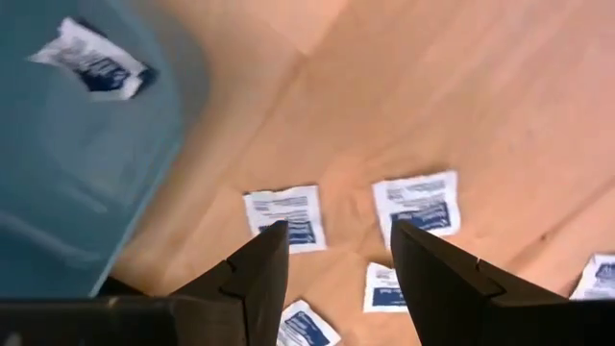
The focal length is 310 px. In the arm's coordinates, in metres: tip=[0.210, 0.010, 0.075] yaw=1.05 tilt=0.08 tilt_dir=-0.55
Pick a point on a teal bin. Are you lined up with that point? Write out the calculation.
Teal bin: pixel (78, 164)
Where the gripper would land: (328, 152)
Error right in the picture ≈ -0.154 m
Error up in the picture ≈ -0.009 m
Picture right, in the arm's axes = (cos(yaw), sin(yaw)) = (cos(1.05), sin(1.05)) = (0.498, 0.867)
Picture up, in the arm's axes = (-sin(yaw), cos(yaw)) = (-0.867, 0.498)
Move = error right × picture right + error up × picture up = -0.154 × (0.498, 0.867) + (-0.009) × (-0.867, 0.498) = (-0.069, -0.138) m
New position = tip + move = (0.210, 0.010) + (-0.069, -0.138) = (0.141, -0.128) m
Distance to move = √((-0.069)² + (-0.138)²) = 0.154 m
Lined up (within 0.02 m)? 0.154 ≥ 0.02, so no
